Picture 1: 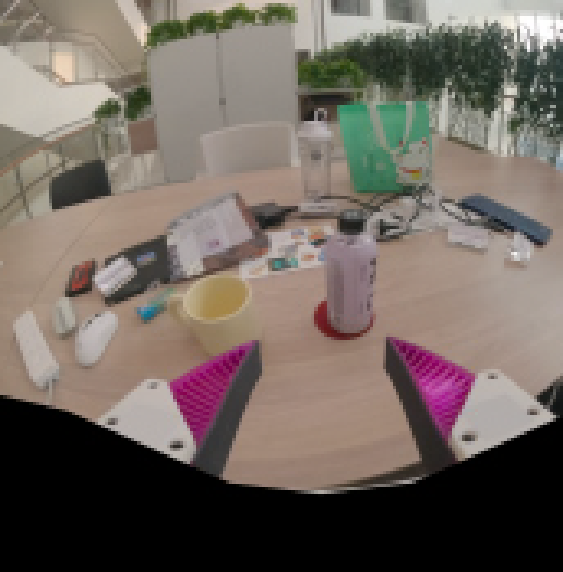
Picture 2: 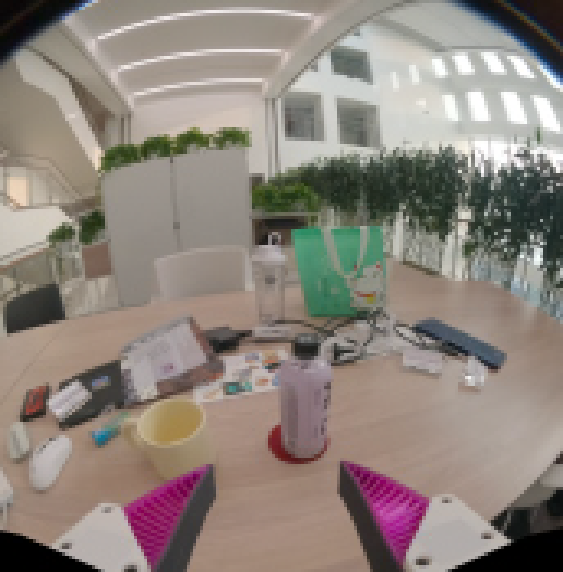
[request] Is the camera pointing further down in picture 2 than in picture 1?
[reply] no
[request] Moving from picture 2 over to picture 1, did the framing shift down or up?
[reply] down
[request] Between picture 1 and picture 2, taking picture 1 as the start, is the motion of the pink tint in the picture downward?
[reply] yes
